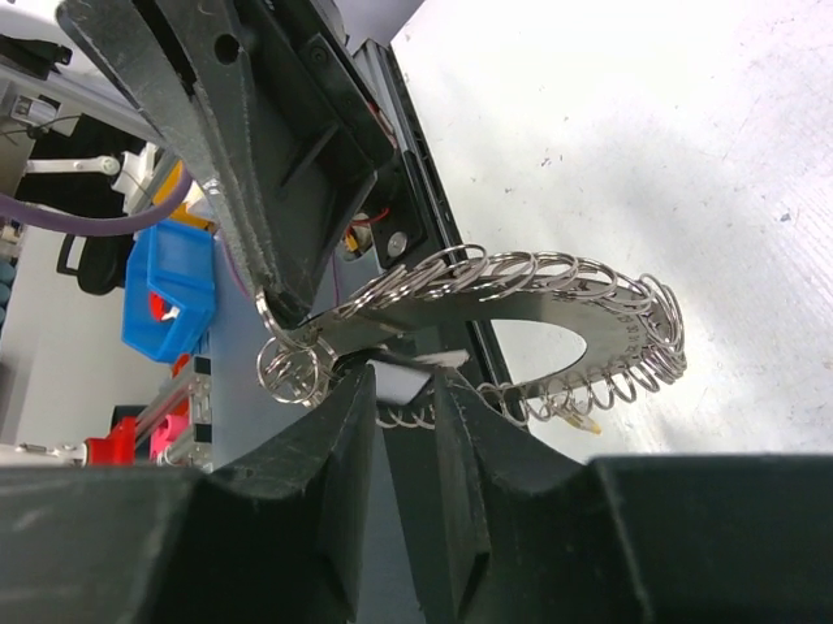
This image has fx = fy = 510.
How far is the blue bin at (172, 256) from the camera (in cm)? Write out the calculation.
True size ≈ 25.5 cm
Opposite edges: (166, 362), (175, 223)
Apparent size = √((175 - 166)² + (362 - 223)²) = 139 px
Distance from the camera = focal length · true size / apparent size = 510 · 25.5 / 139 = 93.6 cm
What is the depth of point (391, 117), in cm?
62.2
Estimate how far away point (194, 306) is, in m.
0.85
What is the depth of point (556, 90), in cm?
47.7
